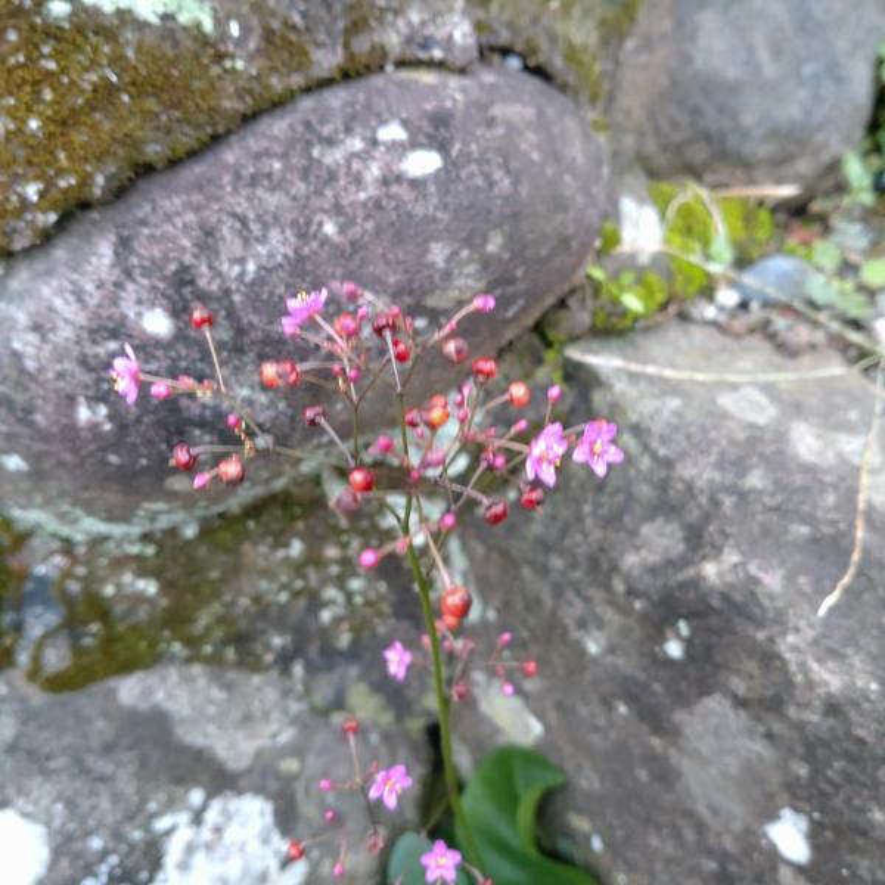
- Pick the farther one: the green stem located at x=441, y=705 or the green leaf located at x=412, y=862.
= green leaf
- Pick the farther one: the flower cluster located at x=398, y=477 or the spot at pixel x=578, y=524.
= spot at pixel x=578, y=524
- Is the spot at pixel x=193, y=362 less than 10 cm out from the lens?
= no
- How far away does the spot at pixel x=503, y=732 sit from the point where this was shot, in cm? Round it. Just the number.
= 34
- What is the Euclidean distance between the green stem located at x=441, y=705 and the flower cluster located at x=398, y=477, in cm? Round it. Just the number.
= 5
